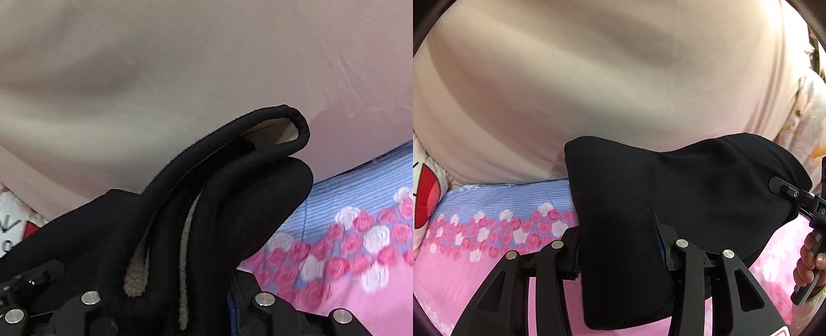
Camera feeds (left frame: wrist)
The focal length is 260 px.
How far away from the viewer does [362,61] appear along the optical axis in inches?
8.48

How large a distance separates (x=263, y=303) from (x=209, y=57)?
223mm

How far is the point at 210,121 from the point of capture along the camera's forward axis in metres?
0.28

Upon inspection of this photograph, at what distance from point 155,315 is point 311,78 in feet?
0.80

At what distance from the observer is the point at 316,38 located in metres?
0.21

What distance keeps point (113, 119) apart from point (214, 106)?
125 millimetres

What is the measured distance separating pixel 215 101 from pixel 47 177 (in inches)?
15.58

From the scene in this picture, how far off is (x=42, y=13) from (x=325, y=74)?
32.0cm

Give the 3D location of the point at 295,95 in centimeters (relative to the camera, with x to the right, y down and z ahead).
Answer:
(9.0, -7.3, 24.8)

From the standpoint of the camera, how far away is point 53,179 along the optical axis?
464mm

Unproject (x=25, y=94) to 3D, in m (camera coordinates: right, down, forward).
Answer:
(-0.261, -0.113, 0.308)

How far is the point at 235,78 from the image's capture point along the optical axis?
248 mm

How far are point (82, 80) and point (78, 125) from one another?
0.224 feet

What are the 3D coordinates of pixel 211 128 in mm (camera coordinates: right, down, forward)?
(6, -43, 284)

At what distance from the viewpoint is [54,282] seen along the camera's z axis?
0.666ft

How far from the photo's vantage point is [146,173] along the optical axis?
13.58 inches

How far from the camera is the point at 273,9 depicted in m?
0.20

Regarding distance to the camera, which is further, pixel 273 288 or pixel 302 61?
pixel 273 288

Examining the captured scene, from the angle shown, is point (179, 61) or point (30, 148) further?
point (30, 148)

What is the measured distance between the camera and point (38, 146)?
360 mm

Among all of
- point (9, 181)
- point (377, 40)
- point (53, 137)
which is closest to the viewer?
point (377, 40)

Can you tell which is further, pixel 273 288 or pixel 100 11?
pixel 273 288

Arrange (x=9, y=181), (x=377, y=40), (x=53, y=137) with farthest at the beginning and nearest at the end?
(x=9, y=181), (x=53, y=137), (x=377, y=40)
